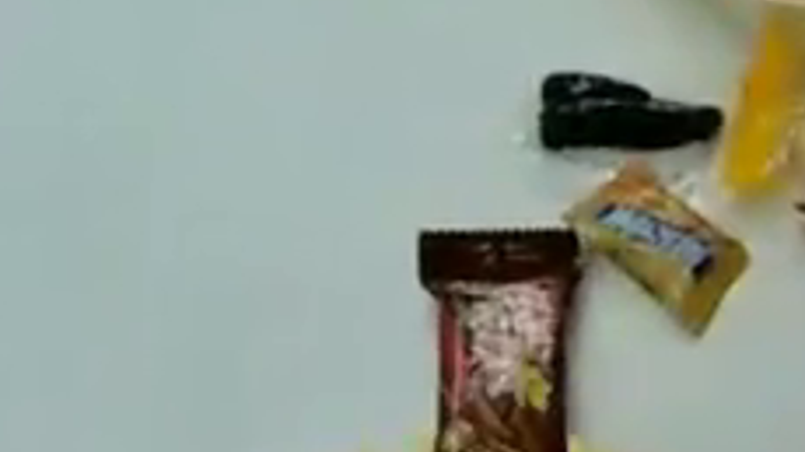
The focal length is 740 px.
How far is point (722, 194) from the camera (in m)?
0.186
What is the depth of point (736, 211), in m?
0.182
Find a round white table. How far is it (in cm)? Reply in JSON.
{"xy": [12, 218], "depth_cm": 20.7}
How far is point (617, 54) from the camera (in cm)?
23.1
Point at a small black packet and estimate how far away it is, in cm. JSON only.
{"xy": [624, 110], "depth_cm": 19.8}
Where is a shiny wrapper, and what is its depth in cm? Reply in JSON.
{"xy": [502, 436], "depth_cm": 13.9}
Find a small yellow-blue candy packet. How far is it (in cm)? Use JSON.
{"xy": [659, 240], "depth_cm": 16.9}
